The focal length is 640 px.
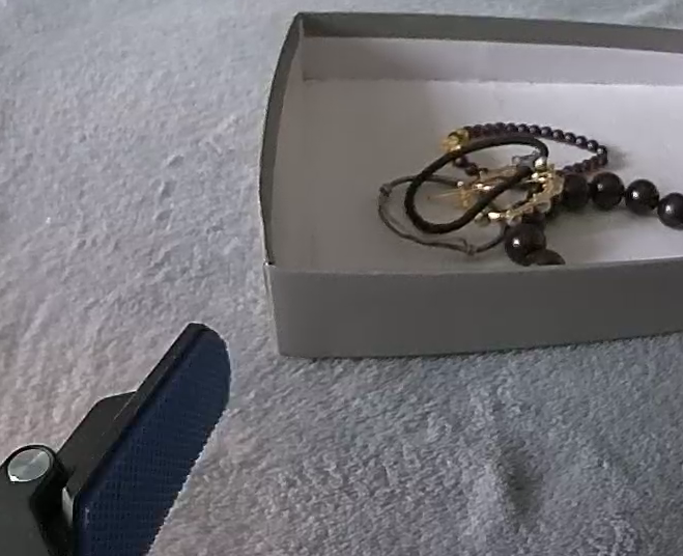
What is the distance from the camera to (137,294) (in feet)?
0.678

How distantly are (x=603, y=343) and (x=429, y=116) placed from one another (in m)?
0.148

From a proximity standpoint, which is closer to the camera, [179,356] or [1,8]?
[179,356]

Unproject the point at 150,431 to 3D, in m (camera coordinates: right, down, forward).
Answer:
(-0.029, 0.024, 0.093)

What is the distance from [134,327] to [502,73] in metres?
0.231

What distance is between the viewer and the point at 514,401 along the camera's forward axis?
176 millimetres

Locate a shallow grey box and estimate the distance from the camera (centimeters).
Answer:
[590,298], 17.3 centimeters

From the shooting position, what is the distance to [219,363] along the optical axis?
0.117 m

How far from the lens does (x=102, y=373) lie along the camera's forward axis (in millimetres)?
182

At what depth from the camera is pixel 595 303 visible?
17.4cm

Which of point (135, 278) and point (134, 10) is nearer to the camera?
point (135, 278)

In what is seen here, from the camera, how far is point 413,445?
0.167 m

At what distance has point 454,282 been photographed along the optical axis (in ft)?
0.544

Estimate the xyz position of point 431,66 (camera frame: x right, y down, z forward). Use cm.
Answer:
(4.5, -10.9, 31.6)

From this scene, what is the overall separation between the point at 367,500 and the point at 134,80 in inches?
9.94

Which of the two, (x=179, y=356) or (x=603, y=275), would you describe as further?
(x=603, y=275)

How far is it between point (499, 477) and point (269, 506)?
58 millimetres

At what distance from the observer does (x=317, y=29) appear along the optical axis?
0.997 ft
